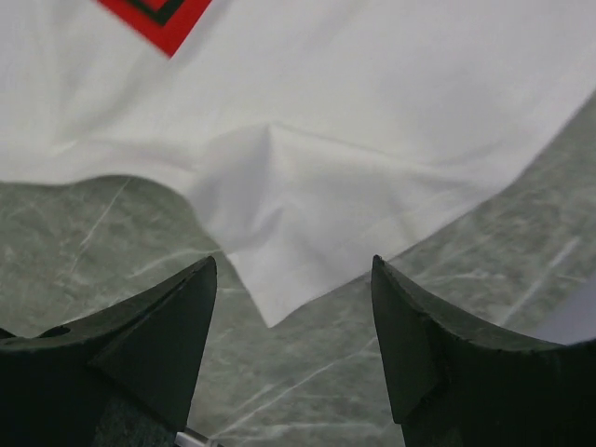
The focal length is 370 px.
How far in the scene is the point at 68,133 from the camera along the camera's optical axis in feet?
0.662

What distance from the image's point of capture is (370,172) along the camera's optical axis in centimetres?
23.7

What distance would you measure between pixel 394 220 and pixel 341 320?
8.4 cm

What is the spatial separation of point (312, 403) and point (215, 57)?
25.8cm

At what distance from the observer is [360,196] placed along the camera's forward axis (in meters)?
0.241

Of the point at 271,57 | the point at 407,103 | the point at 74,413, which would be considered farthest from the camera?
the point at 407,103

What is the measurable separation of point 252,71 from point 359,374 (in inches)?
9.19

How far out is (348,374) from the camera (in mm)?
286

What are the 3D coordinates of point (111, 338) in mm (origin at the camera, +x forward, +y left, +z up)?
(71, 38, -23)

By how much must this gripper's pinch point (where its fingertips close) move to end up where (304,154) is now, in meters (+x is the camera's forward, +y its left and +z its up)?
(0.077, -0.005, 0.060)

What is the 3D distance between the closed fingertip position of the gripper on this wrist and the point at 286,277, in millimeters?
104

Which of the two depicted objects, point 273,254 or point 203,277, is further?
point 273,254

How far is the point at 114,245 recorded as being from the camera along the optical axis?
22.6 centimetres

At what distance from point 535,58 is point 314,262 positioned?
19.4 centimetres

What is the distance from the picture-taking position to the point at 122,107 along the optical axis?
0.663 feet

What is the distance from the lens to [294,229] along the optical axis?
0.241 m

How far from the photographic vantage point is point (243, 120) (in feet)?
0.705

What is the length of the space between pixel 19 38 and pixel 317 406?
1.004ft

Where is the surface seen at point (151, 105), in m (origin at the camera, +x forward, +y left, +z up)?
(0.204, 0.087, 0.065)

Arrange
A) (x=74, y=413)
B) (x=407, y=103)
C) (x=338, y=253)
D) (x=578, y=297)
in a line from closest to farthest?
(x=74, y=413)
(x=407, y=103)
(x=338, y=253)
(x=578, y=297)

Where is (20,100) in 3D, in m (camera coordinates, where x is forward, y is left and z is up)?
(0.193, 0.152, 0.065)

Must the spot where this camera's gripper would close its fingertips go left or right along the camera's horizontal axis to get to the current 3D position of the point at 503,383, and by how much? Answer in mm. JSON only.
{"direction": "right", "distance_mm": 33}

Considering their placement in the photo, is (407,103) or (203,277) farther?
(407,103)

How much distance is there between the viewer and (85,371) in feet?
0.202

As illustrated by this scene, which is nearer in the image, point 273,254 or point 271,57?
point 271,57

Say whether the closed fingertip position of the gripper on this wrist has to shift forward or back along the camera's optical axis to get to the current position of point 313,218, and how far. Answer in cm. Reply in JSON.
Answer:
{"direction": "forward", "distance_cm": 9.2}

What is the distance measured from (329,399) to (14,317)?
0.750 feet
